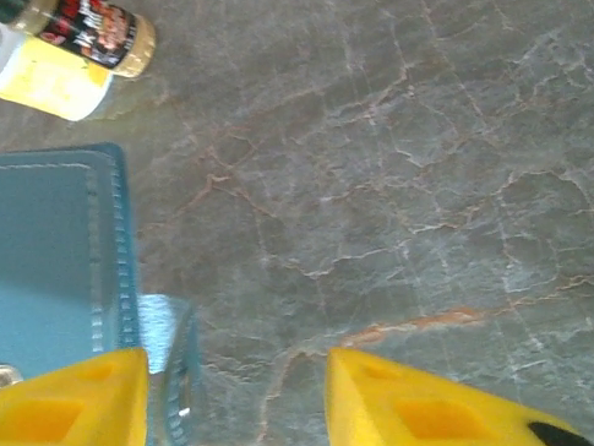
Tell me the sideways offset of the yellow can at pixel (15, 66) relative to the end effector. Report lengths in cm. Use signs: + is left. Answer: 12.8
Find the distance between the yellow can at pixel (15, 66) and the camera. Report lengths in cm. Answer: 27.4
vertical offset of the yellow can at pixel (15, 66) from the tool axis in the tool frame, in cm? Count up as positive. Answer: 1.7
